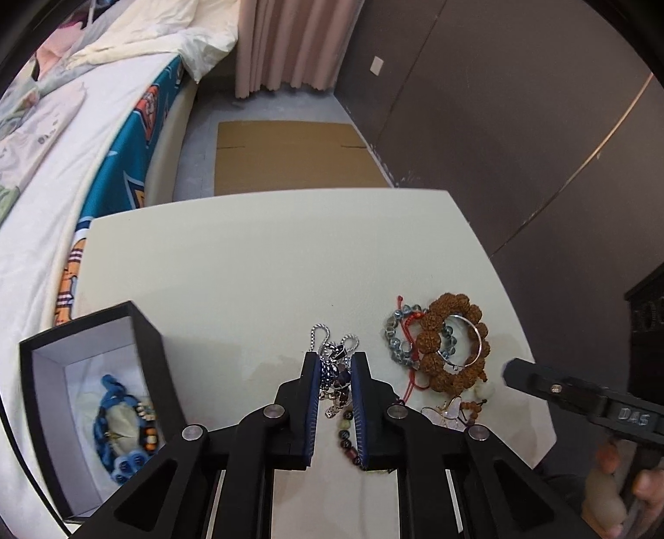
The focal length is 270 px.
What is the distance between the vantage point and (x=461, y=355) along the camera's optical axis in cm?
21.4

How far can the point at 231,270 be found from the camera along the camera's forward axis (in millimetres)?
204

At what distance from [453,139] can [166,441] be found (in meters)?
0.919

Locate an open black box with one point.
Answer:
(92, 406)

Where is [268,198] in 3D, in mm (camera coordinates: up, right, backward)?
(70, -62, -253)

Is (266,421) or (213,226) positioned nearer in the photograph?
(266,421)

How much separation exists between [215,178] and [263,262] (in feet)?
2.630

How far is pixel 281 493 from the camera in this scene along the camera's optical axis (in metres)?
0.126

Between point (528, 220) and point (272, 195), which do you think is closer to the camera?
point (272, 195)

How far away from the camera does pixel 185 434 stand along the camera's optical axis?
6.0 cm

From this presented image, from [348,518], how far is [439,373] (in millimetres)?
129

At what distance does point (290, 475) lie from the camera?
135 millimetres

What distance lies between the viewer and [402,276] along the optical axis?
0.244 metres

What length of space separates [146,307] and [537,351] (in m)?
0.764

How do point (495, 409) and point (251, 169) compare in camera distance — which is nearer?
point (495, 409)

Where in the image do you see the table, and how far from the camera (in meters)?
(253,266), 0.211 meters

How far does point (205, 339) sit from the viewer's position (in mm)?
170

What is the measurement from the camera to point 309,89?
1439 mm

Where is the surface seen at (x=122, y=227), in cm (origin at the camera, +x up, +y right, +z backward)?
(4.5, -19.9, -19.5)

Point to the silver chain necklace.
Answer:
(332, 358)
